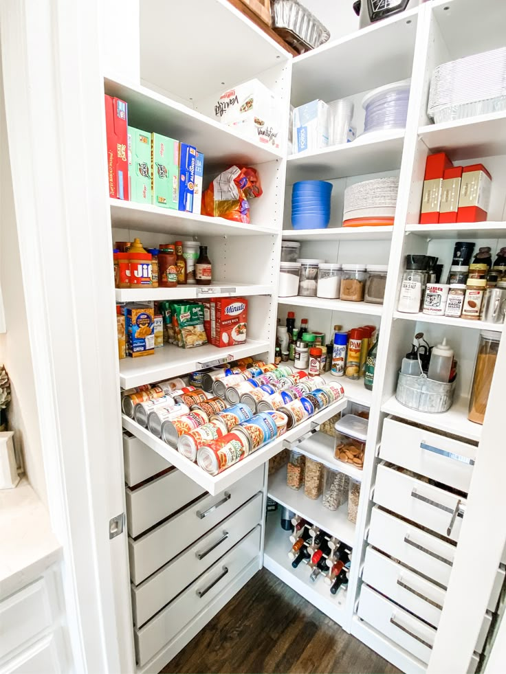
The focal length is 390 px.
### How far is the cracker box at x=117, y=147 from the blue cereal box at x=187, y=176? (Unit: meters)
0.24 m.

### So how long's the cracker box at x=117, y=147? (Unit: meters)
0.28 m.

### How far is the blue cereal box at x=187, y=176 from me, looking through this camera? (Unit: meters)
1.26 m.

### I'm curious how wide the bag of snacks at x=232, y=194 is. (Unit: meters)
0.21 m.

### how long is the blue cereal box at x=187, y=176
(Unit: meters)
0.21 m.

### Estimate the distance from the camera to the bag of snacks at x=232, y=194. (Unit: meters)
1.48 m.

